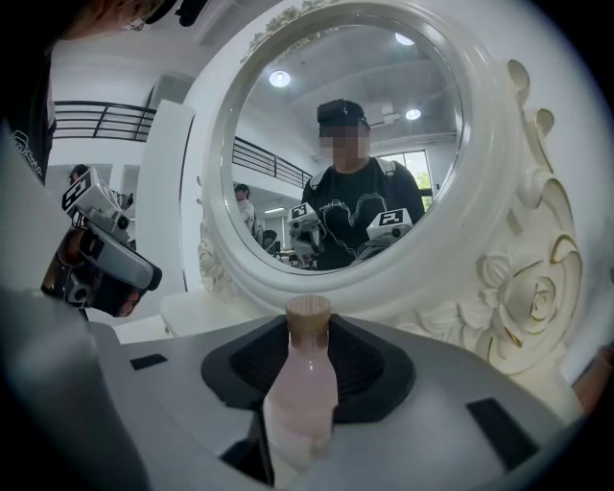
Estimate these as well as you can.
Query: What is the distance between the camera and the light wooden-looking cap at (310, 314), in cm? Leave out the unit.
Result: 9.8
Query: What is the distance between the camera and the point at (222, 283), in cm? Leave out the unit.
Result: 29.3
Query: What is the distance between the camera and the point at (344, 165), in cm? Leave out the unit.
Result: 49.0
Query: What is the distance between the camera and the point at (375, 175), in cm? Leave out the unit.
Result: 45.5
